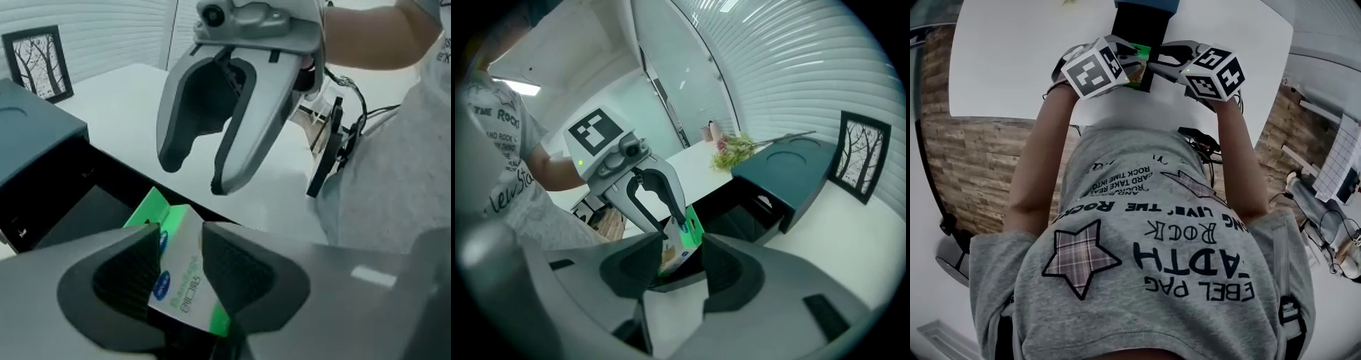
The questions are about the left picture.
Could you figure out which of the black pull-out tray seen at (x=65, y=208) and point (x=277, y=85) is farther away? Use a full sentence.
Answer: Of the two, the black pull-out tray seen at (x=65, y=208) and point (x=277, y=85), the farther is the black pull-out tray seen at (x=65, y=208).
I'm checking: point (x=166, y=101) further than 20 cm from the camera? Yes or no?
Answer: No.
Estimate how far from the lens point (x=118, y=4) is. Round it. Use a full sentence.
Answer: The z-distance from the camera to point (x=118, y=4) is 27 cm.
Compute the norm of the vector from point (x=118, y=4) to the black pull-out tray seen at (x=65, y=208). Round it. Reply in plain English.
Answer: Straight-line distance, point (x=118, y=4) to the black pull-out tray seen at (x=65, y=208): 55 cm.
